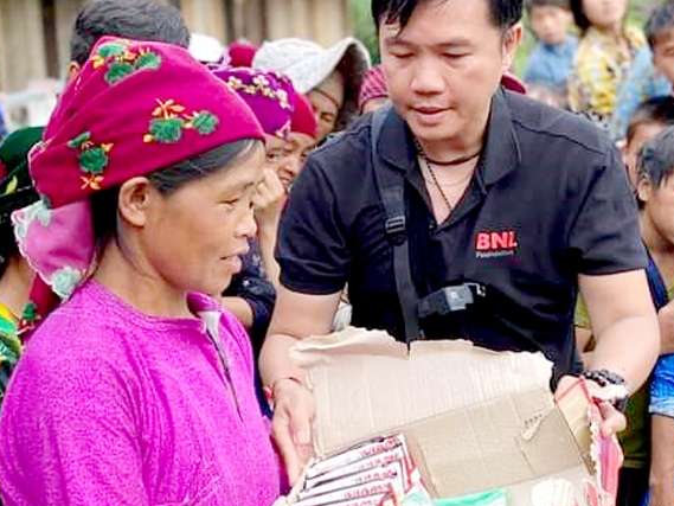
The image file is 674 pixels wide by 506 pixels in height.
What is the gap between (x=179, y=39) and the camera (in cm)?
294

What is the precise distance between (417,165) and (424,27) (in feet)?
0.99

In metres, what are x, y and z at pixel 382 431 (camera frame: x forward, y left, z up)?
(2.04, -0.08, -0.30)

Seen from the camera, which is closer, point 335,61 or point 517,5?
point 517,5

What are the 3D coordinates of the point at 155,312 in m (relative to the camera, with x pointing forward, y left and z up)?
(1.81, 0.27, -0.09)

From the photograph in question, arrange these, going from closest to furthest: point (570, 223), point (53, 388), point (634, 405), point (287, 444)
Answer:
point (53, 388), point (287, 444), point (570, 223), point (634, 405)

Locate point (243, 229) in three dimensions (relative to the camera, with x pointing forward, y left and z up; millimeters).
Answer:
(1786, 139, 35)

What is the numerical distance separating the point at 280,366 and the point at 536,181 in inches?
24.4

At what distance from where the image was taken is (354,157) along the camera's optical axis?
8.13 feet

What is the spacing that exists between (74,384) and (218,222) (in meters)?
0.32

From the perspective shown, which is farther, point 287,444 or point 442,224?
point 442,224

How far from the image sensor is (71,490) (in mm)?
1613

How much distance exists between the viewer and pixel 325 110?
409 cm

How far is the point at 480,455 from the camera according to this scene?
199cm

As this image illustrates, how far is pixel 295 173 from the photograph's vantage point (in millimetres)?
3604

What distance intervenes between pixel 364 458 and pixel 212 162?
567 millimetres

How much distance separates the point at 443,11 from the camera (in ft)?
7.42

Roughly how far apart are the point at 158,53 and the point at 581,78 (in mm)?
4953

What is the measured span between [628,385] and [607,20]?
4.59m

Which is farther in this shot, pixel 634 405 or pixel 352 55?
pixel 352 55

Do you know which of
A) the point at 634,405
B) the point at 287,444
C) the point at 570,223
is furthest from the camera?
the point at 634,405

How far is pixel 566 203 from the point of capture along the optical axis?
2378 millimetres

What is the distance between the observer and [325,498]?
1.83 metres
